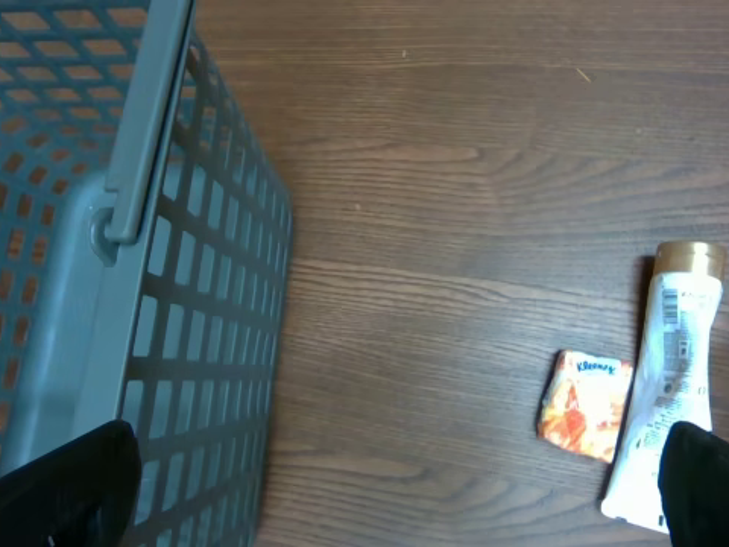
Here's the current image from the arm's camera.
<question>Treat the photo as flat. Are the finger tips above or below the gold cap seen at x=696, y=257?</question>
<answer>below</answer>
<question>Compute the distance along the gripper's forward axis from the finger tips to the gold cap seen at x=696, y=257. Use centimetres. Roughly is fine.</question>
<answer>26</answer>
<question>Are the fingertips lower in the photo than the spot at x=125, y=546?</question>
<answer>no</answer>
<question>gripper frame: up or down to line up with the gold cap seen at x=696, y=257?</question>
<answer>down</answer>
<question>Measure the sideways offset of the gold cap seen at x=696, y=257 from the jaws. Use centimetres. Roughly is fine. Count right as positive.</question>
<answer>22</answer>
